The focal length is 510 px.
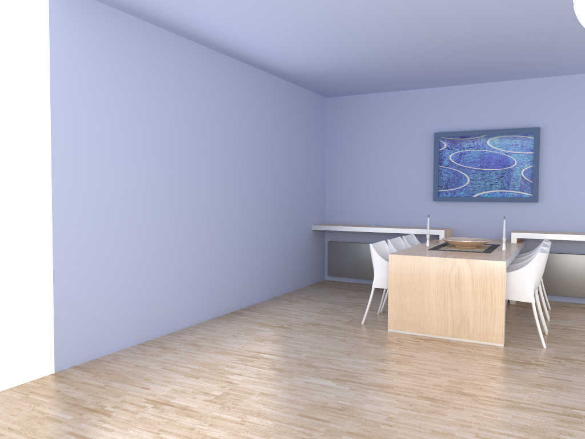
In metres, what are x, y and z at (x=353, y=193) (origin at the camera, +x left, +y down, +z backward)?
(-0.88, -0.38, -7.31)

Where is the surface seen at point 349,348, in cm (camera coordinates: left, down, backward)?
(-47, 106, -416)

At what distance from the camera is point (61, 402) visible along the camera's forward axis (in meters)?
3.05

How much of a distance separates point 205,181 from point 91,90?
1.50 meters

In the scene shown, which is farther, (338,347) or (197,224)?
(197,224)

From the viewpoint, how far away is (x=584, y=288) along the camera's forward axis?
5.92m

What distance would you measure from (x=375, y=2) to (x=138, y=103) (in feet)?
6.70

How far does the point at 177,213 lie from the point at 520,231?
405 cm

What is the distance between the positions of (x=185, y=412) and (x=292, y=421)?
629mm

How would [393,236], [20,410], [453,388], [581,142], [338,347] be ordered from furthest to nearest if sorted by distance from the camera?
[393,236]
[581,142]
[338,347]
[453,388]
[20,410]

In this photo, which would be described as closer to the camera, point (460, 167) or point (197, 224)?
point (197, 224)

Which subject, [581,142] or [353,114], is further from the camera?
[353,114]

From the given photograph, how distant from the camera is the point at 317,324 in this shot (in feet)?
16.2

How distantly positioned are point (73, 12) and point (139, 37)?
0.64 metres

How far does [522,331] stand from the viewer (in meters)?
4.72

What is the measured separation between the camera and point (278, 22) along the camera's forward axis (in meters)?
4.23

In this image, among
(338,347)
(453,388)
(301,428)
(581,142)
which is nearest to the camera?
(301,428)

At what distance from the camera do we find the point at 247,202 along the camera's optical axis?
5.66 meters

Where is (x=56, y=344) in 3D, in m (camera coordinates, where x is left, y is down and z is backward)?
(1.66, 0.88, -3.56)

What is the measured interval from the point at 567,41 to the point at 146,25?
3.80 m

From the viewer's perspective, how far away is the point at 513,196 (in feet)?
20.5

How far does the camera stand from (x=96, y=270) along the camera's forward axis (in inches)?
152

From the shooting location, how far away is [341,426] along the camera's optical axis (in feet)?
9.05
